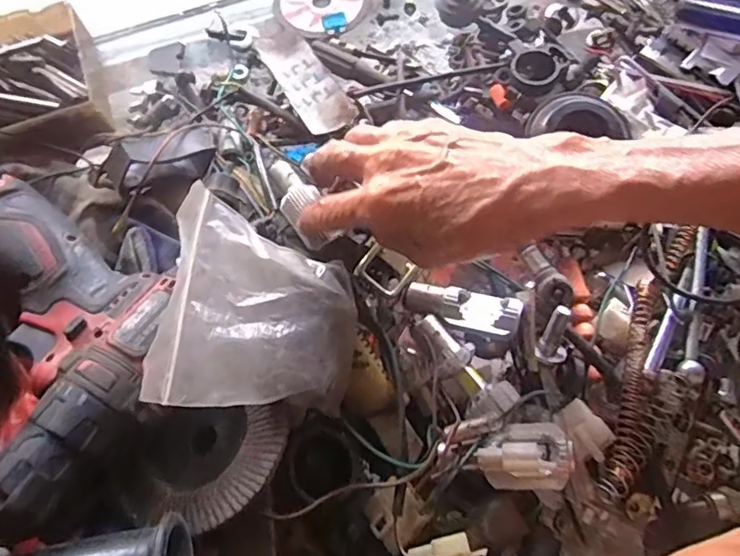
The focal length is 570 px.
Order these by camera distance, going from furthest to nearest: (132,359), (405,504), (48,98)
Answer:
(48,98) → (405,504) → (132,359)

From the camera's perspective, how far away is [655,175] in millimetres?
265

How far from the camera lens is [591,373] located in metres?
0.34

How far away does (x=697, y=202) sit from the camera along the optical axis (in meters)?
0.28

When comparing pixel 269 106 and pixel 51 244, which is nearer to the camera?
pixel 51 244

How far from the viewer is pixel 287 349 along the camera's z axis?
285 millimetres

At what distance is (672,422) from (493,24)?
1.038 feet

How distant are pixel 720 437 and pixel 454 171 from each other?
0.739 feet

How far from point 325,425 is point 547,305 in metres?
0.15

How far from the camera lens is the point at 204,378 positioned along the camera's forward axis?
257mm

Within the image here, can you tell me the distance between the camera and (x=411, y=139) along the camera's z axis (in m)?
0.30

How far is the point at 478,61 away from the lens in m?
0.43

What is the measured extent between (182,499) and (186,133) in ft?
0.76

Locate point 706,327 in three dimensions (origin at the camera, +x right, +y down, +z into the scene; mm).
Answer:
(206, 30, 348)

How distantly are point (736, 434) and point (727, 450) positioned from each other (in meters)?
0.01

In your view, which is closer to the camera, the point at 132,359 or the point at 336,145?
the point at 132,359

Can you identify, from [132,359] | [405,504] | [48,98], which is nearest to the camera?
[132,359]

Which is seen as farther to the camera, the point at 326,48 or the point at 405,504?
the point at 326,48

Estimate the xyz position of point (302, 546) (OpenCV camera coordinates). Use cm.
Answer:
(-3.8, 15.0, 31.8)

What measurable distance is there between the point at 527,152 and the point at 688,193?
77 millimetres

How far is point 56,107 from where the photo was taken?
392mm

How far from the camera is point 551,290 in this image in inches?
13.53

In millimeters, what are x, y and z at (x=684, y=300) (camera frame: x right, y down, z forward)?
(192, 14, 347)
